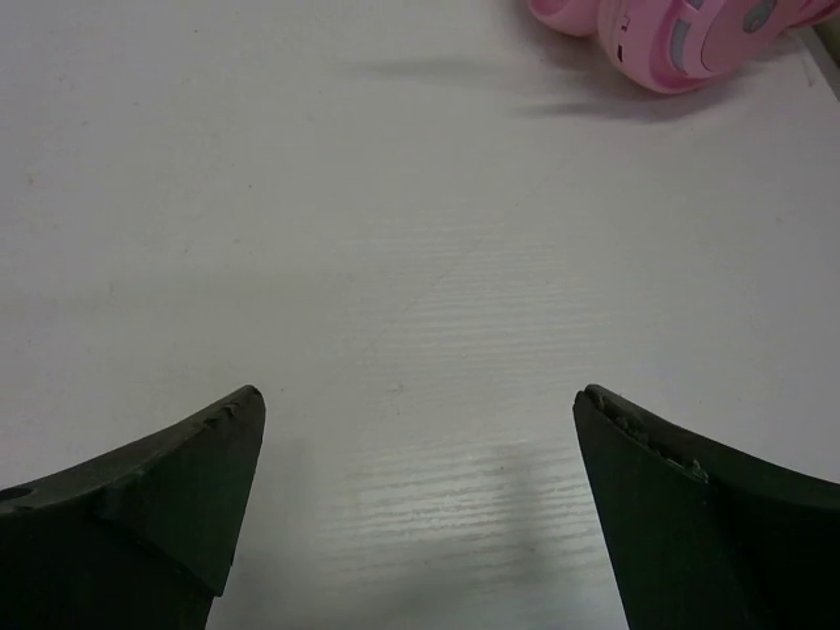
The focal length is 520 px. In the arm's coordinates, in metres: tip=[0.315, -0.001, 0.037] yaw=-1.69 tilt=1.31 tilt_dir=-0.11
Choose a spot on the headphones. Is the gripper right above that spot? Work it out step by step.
Headphones: at (672, 46)
Where the gripper would land: (417, 447)
Error right in the image ≈ 0.120 m
Error up in the image ≈ 0.168 m
Image right, in the arm's axes = (cos(yaw), sin(yaw)) = (cos(-1.69), sin(-1.69)) = (-0.119, -0.993)
Image up, in the arm's axes = (-sin(yaw), cos(yaw)) = (0.993, -0.119)
Move = error right · image right + error up · image up = 0.120 · (-0.119, -0.993) + 0.168 · (0.993, -0.119) = (0.153, -0.139) m
Goal = tip + move = (0.315, -0.001) + (0.153, -0.139) = (0.468, -0.140) m
Distance to move = √(0.153² + (-0.139)²) = 0.207 m
Lined up (within 0.02 m)? 0.207 ≥ 0.02, so no
